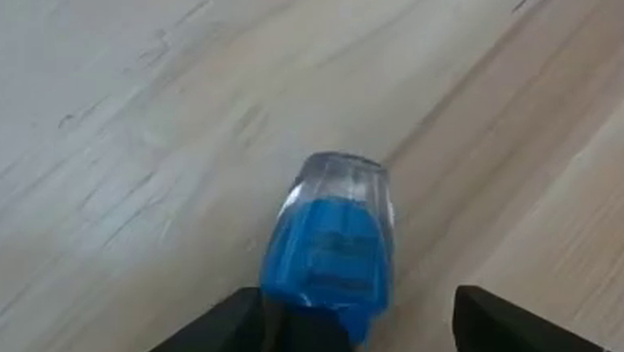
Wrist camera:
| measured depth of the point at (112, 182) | 102 millimetres. |
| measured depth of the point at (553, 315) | 116 millimetres. |
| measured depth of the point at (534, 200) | 120 millimetres. |
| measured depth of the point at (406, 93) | 118 millimetres. |
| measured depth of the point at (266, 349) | 99 millimetres. |
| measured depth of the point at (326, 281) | 95 millimetres. |
